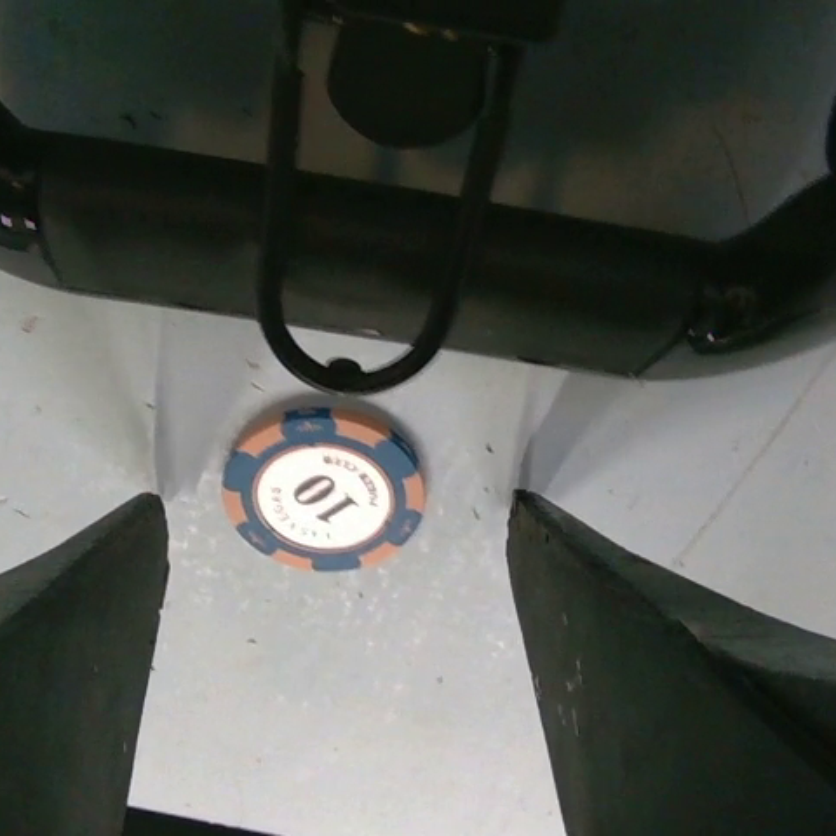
### How far laterally do the gripper fingers have to travel to be aligned with the chip?
Left: 0.2 cm.

